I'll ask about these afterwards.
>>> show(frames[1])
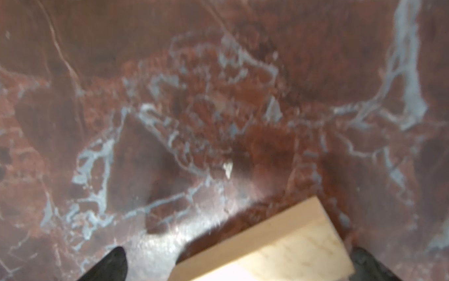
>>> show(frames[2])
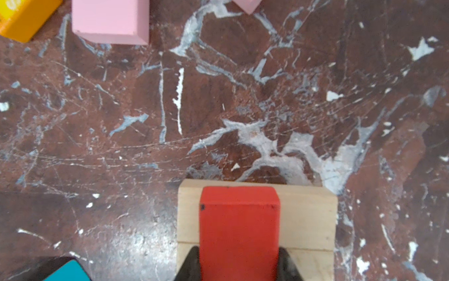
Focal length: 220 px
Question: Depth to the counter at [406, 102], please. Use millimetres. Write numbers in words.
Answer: one hundred eleven millimetres

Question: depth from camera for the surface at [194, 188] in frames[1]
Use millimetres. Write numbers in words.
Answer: one hundred millimetres

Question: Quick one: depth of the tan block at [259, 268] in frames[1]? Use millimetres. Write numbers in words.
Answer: eighty-seven millimetres

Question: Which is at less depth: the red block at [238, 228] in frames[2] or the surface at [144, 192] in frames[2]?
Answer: the red block at [238, 228] in frames[2]

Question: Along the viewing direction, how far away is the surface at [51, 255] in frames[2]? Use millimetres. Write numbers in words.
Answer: one hundred twenty-nine millimetres

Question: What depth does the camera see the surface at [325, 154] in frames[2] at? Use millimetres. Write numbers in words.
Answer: one hundred sixteen millimetres

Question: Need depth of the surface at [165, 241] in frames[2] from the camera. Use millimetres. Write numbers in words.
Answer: one hundred twenty-five millimetres

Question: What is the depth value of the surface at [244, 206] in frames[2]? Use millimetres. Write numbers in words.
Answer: eighty-two millimetres

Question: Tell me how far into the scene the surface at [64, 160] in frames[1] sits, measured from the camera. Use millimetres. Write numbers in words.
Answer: one hundred seven millimetres

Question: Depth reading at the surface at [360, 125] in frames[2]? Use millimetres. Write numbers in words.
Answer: one hundred thirteen millimetres

